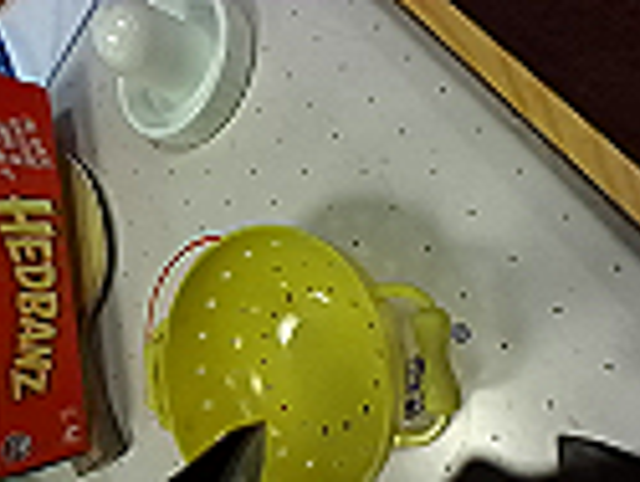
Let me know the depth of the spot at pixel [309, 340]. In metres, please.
0.230

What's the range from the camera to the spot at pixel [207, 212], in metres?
0.293

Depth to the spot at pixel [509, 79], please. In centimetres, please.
16.9

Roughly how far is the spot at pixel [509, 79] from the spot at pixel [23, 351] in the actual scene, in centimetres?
31.2

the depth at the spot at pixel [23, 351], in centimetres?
29.7

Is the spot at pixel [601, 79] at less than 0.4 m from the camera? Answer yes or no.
no

